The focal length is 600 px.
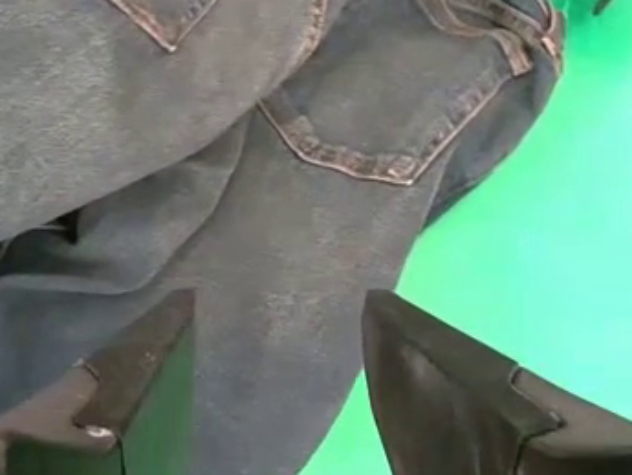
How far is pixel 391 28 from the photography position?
0.39m

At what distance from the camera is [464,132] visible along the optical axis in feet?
1.28

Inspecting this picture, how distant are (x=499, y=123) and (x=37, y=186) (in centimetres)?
29.0

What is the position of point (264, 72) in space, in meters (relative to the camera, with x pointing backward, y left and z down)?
(-0.324, 0.029, -0.091)

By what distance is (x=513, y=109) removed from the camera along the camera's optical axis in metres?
0.40

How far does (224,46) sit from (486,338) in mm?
247

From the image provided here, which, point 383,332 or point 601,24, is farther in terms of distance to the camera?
point 601,24

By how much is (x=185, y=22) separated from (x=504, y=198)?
0.24m

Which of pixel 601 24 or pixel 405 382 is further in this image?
pixel 601 24

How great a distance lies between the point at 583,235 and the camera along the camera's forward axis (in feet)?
1.36

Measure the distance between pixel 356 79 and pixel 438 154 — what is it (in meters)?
0.07

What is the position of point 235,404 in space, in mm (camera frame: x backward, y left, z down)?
(-323, 45, 91)

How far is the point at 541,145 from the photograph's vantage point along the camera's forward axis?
42.6 centimetres

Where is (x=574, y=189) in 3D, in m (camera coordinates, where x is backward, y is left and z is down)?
(-0.421, -0.169, -0.032)

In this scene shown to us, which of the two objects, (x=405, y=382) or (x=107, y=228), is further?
(x=107, y=228)

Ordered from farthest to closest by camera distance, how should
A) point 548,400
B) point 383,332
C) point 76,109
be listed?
point 76,109 → point 383,332 → point 548,400

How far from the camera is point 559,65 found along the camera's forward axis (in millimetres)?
399

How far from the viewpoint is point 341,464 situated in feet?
1.29

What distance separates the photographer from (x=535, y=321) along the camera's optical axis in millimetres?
406

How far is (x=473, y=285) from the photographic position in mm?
410

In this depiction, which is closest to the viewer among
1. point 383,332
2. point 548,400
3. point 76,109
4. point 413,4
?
point 548,400

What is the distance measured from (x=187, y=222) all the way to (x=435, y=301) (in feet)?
0.57

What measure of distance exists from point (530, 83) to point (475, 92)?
0.04 meters
